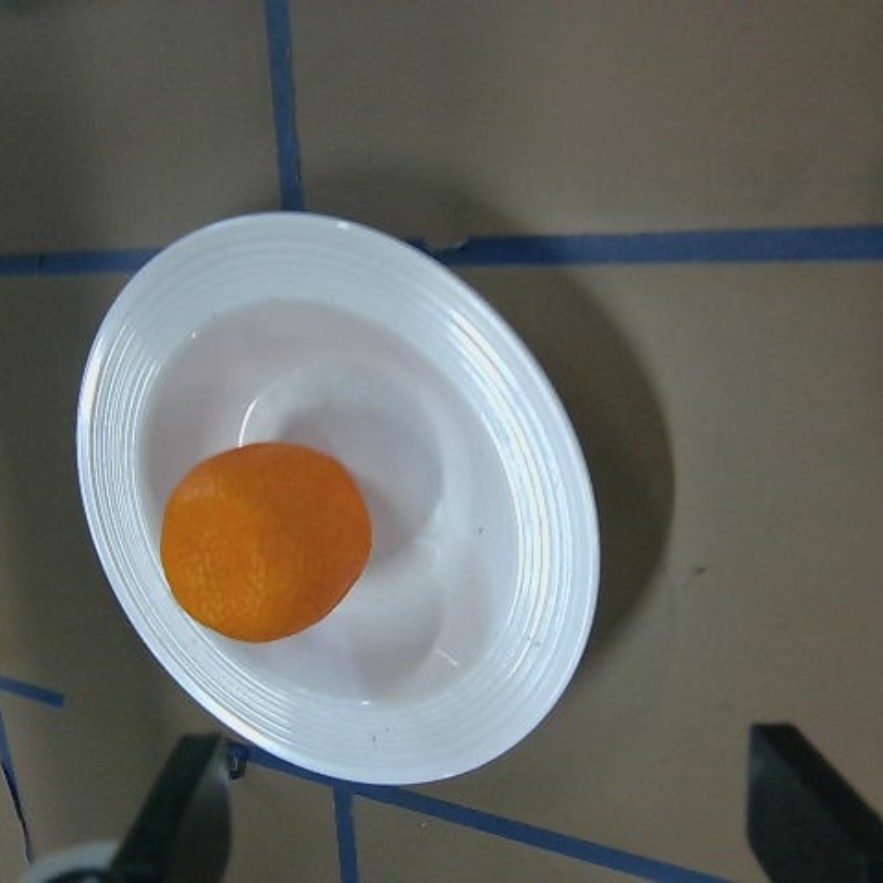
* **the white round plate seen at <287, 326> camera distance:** 31.2 centimetres
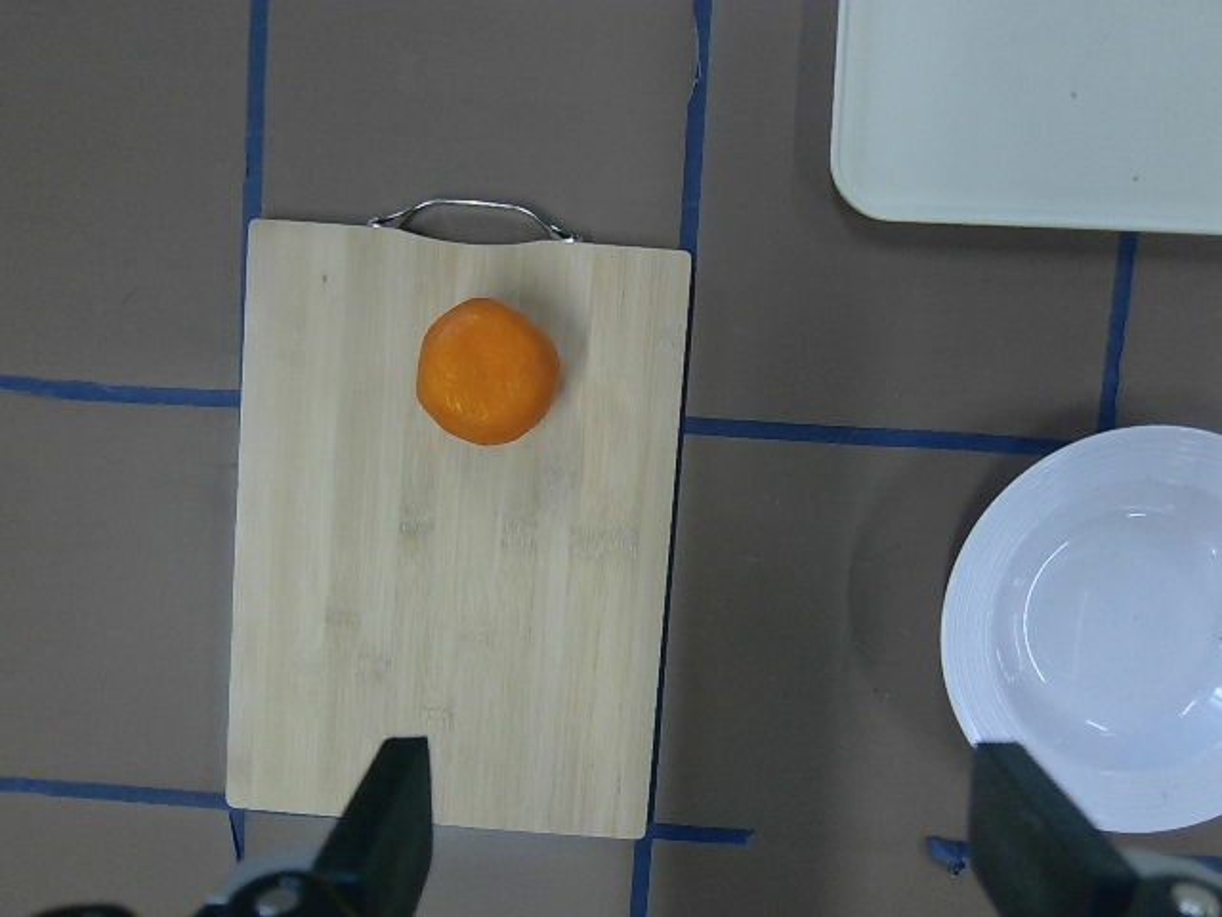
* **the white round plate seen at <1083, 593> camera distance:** 50.0 centimetres
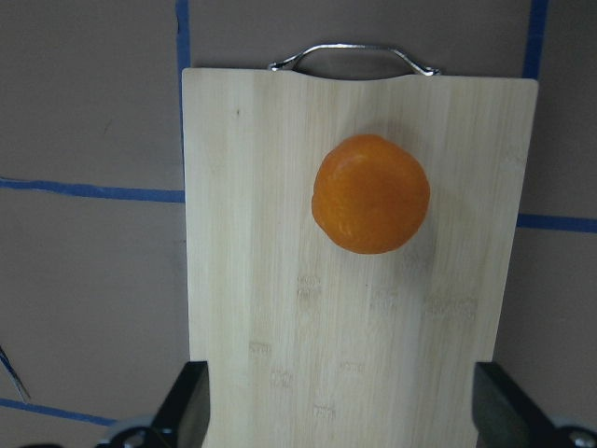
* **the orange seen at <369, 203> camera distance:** 24.4 centimetres
